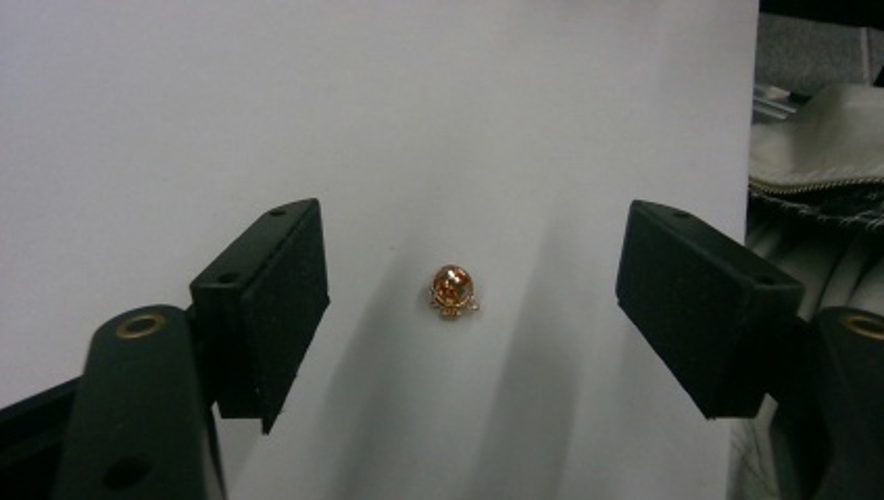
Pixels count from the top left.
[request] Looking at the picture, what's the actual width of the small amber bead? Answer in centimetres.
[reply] approx. 1.1 centimetres
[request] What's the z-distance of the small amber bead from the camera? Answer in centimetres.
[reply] approx. 12.4 centimetres
